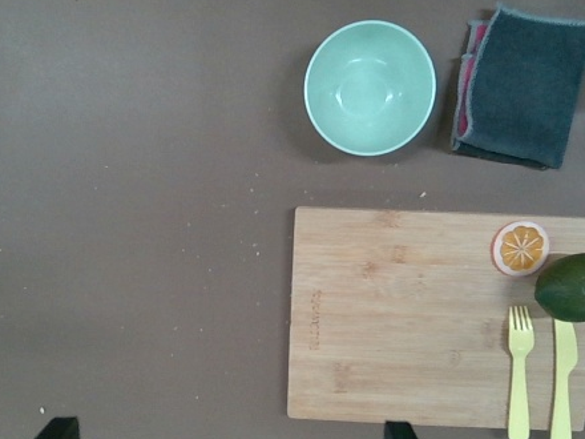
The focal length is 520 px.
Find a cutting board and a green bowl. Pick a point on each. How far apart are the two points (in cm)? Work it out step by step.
Cutting board: pixel (402, 297), depth ≈ 54.4 cm
Green bowl: pixel (368, 89), depth ≈ 50.7 cm
Offset across the image ≈ 21.3 cm
Depth offset = 54.4 − 50.7 = 3.7 cm
Distance = √(offset across the image² + depth offset²) = √(21.3² + 3.7²) = 21.6 cm
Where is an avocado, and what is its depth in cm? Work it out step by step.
Position in the image: (581, 286)
Edges: (584, 253), (584, 321)
Size in the image = 321 − 253 = 68 px
Physical size ≈ 6.4 cm
Distance from the camera = focal length × physical size / size in the image = 520 × 6.4 / 68 = 48.9 cm
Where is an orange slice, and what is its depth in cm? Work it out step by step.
Position in the image: (523, 244)
Edges: (492, 248), (548, 248)
Size in the image = 548 − 492 = 56 px
Physical size ≈ 5.6 cm
Distance from the camera = focal length × physical size / size in the image = 520 × 5.6 / 56 = 52.0 cm
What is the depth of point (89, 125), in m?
0.544
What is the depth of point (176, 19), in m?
0.519
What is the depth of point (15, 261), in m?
0.577
